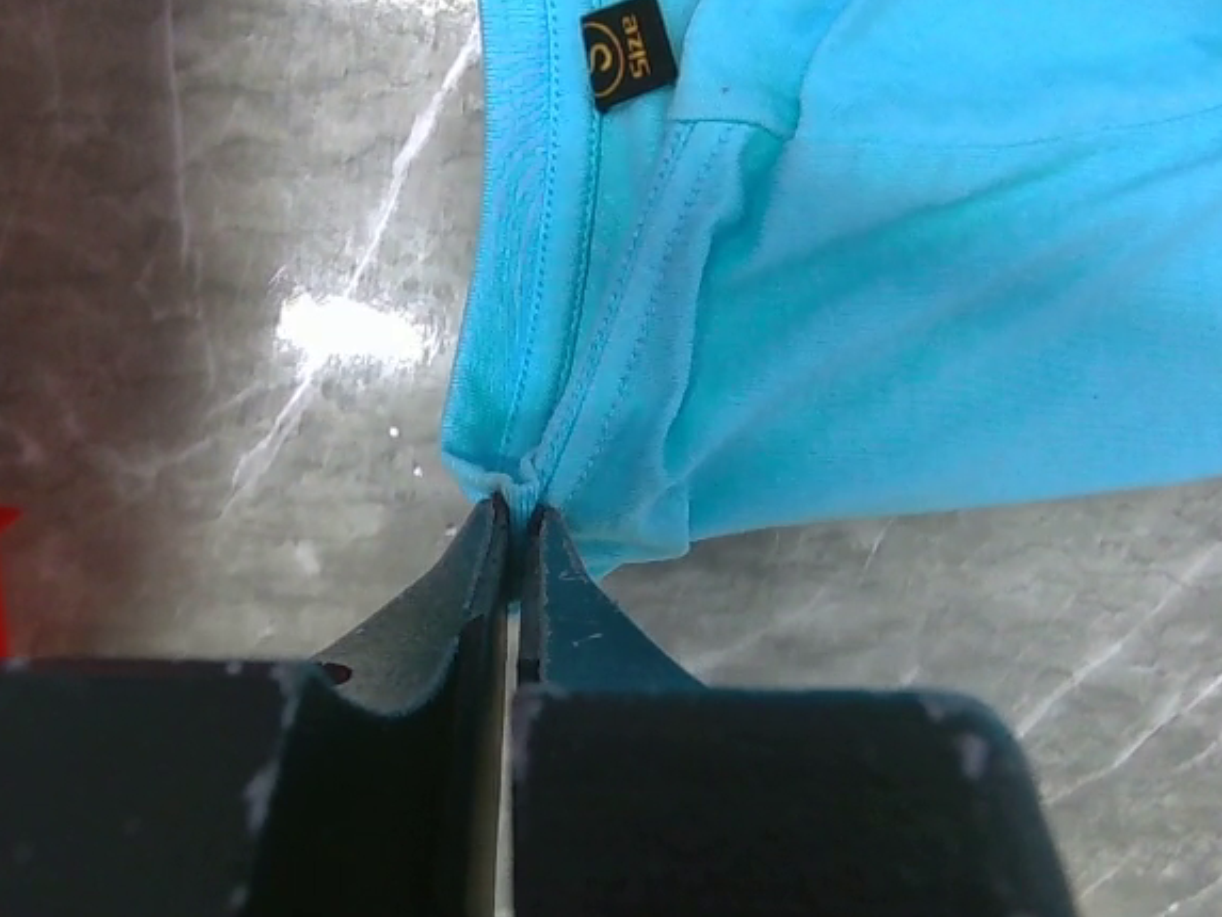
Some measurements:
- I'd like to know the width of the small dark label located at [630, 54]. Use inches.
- 0.6 inches.
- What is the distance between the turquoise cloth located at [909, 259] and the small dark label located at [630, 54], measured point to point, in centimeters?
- 6.6 centimeters.
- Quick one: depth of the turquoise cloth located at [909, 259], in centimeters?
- 16.1 centimeters.
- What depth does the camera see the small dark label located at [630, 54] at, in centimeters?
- 15.0 centimeters.
